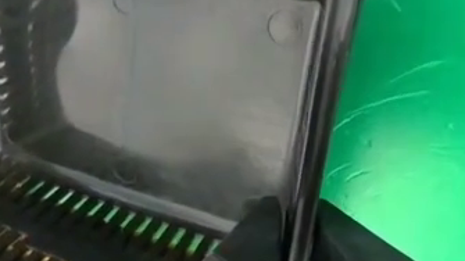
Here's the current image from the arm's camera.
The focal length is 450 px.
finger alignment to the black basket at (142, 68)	left 0.05 metres / up 0.03 metres
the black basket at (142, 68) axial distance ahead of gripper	0.06 metres
